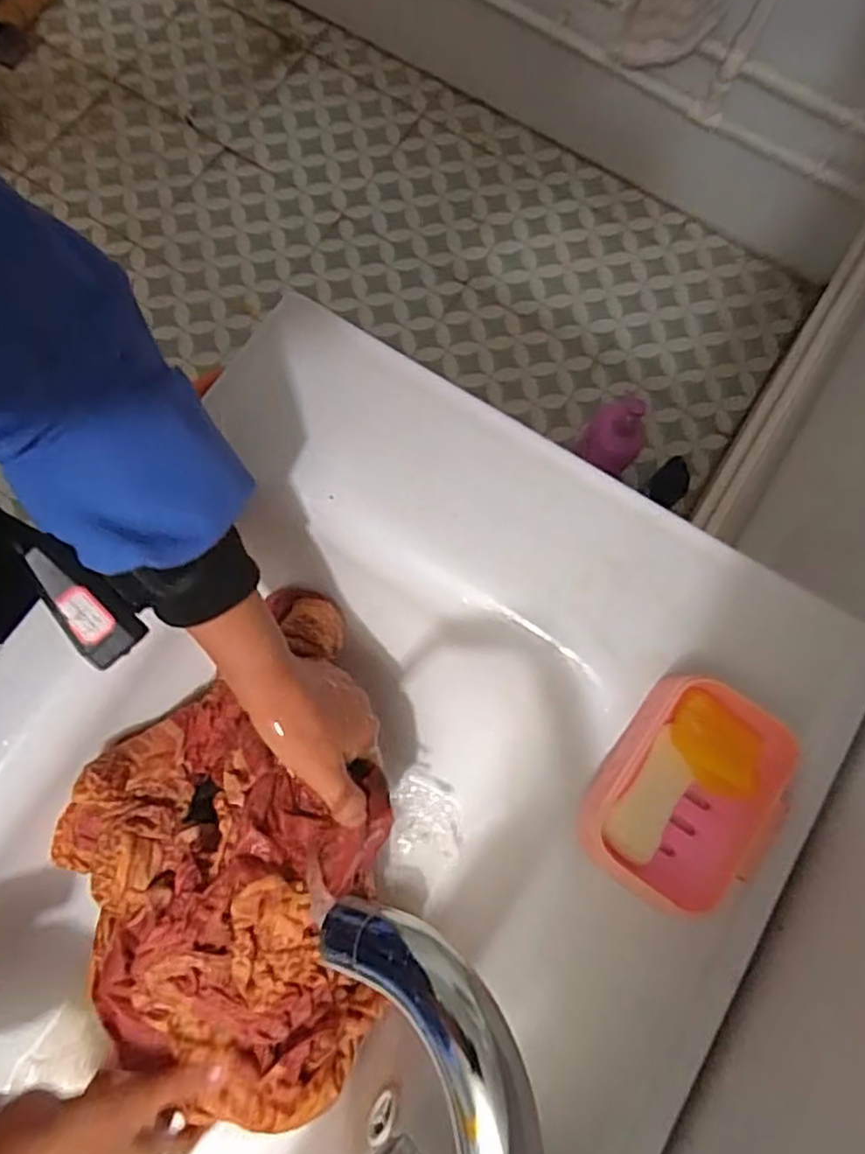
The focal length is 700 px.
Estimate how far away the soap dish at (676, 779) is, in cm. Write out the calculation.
Edge pixels: (753, 702), (629, 887)
True size ≈ 12.9 cm
Apparent size = √((753 − 629)² + (887 − 702)²) = 223 px
Distance from the camera = focal length × true size / apparent size = 700 × 12.9 / 223 = 40.5 cm
